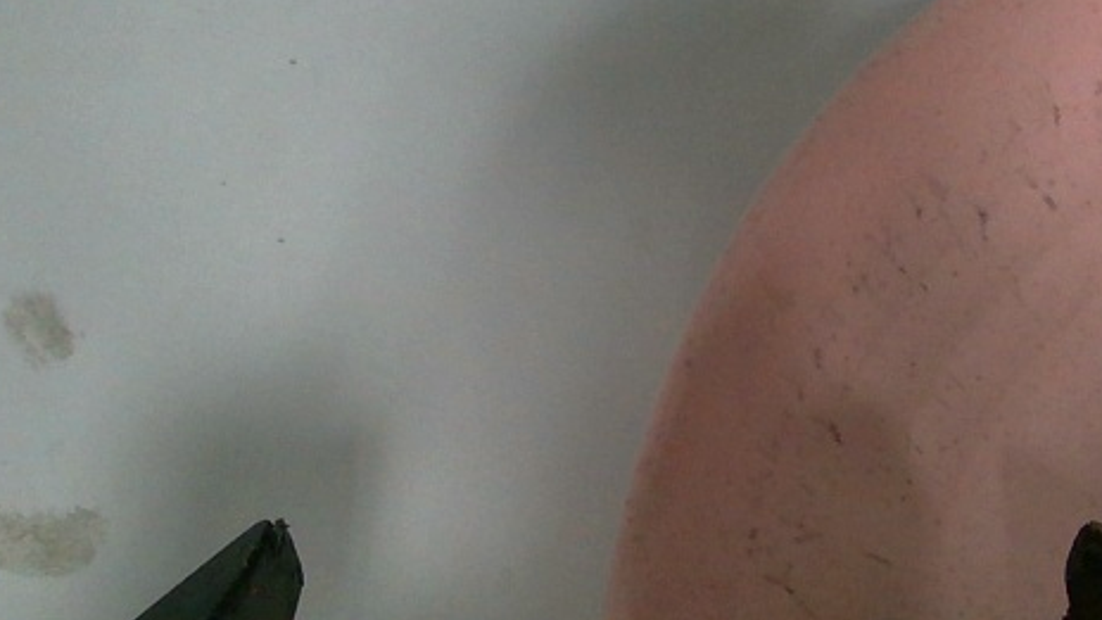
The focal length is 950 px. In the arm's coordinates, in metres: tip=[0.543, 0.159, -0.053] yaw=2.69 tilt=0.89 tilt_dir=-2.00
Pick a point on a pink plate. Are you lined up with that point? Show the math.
Pink plate: pixel (1005, 416)
Spot straight below the gripper: (648, 553)
Offset right in the image ≈ 0.044 m
Offset up in the image ≈ 0.016 m
Image right, in the arm's axes = (cos(yaw), sin(yaw)) = (cos(2.69), sin(2.69)) = (-0.900, 0.436)
Image up, in the arm's axes = (-sin(yaw), cos(yaw)) = (-0.436, -0.900)
Move = offset right × image right + offset up × image up = 0.044 × (-0.900, 0.436) + 0.016 × (-0.436, -0.900) = (-0.047, 0.005) m
New position = tip + move = (0.543, 0.159) + (-0.047, 0.005) = (0.496, 0.164) m
Length of the move = √((-0.047)² + 0.005²) = 0.047 m
Lined up (within 0.02 m)? 0.047 ≥ 0.02, so no
